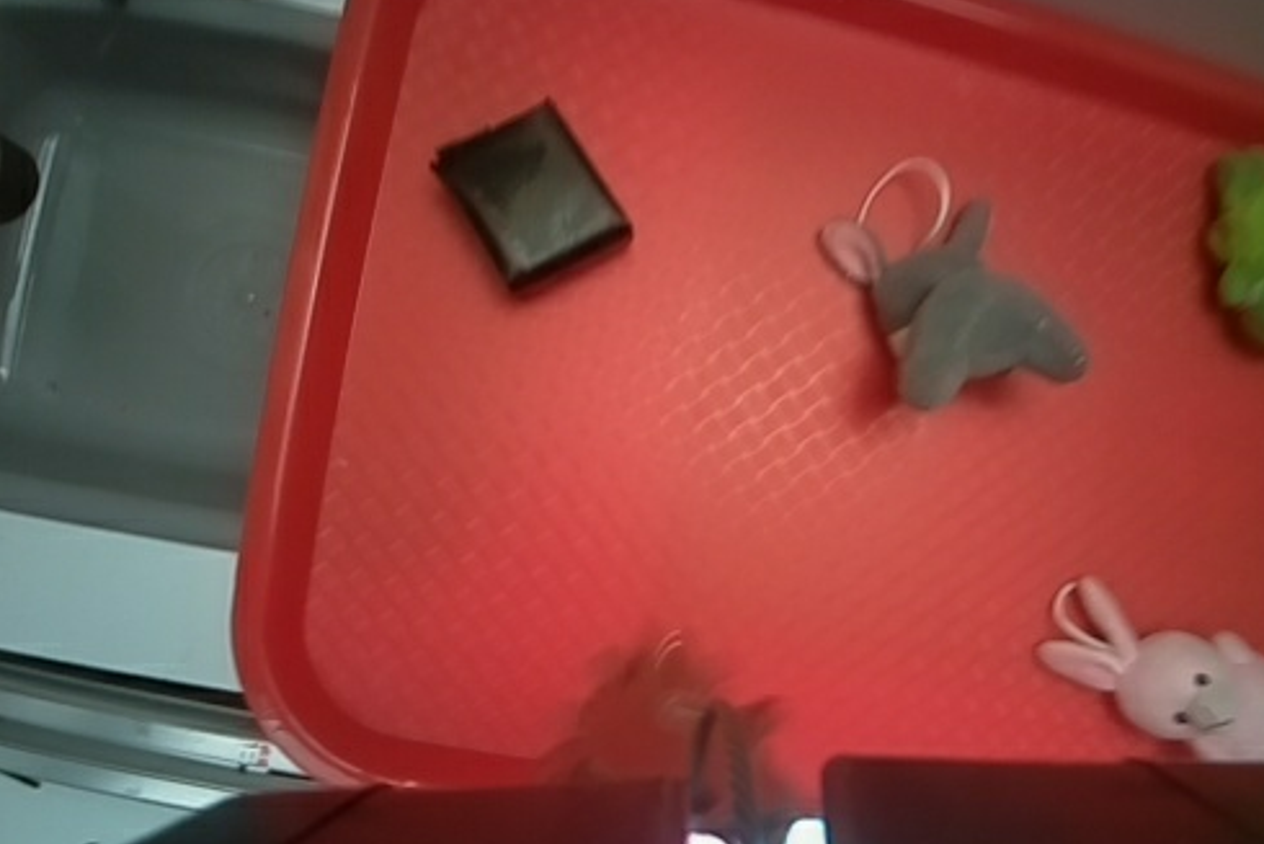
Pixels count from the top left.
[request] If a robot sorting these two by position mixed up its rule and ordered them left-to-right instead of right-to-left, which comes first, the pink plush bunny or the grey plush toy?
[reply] the grey plush toy
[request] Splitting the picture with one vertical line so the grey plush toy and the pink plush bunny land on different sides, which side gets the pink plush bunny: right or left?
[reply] right
